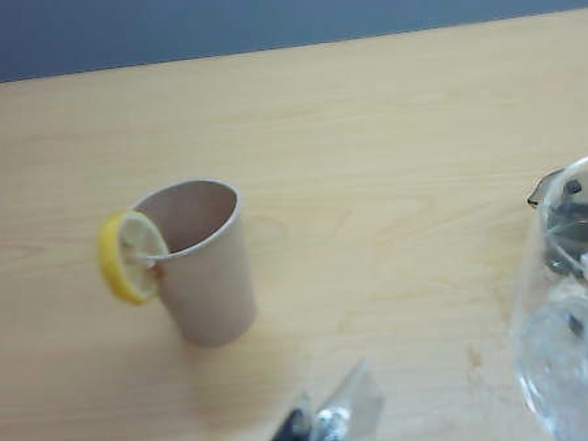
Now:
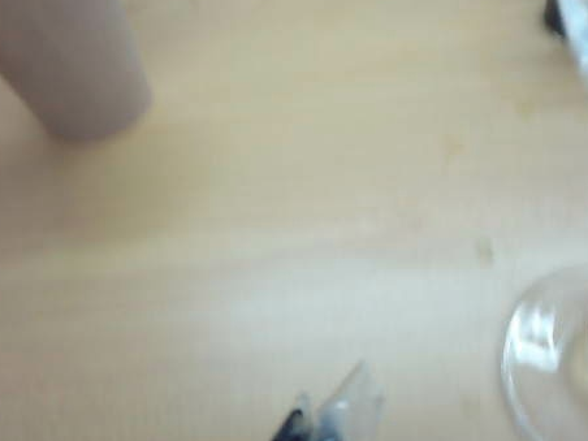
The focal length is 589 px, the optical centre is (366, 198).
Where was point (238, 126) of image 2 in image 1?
[320, 339]
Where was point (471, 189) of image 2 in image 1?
[487, 400]
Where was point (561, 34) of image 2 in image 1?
[550, 274]
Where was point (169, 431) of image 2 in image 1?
out of view
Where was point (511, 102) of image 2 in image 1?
[515, 329]
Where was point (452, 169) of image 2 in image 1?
[473, 383]
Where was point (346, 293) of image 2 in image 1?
out of view
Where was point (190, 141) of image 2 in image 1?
[286, 349]
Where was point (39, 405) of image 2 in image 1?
out of view
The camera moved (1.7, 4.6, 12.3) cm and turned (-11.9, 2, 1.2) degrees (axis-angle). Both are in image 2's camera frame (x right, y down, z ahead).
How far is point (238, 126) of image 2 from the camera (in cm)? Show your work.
In image 1: (320, 339)
Lens distortion: small
With the camera's turn undone = (320, 339) rotated by (11.9, -2, -1.2) degrees = (302, 215)
Disparity in y = 215 - 126 = 89 px
Pixels from centre = 215 - 198 = 17 px
Depth = (focal length * move down - pixels from centre * move ahead) / disparity = (589 * 4.6 - 17 * 12.3) / 89 = (2709.4 - 209.1) / 89 = 2500.3 / 89 = 28.1 cm
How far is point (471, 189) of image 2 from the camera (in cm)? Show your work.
In image 1: (487, 400)
Lens distortion: small
With the camera's turn undone = (487, 400) rotated by (11.9, -2, -1.2) degrees = (463, 268)
Disparity in y = 268 - 189 = 79 px
Pixels from centre = 268 - 198 = 70 px
Depth = (focal length * move down - pixels from centre * move ahead) / disparity = (589 * 4.6 - 70 * 12.3) / 79 = (2709.4 - 861) / 79 = 1848.4 / 79 = 23.4 cm
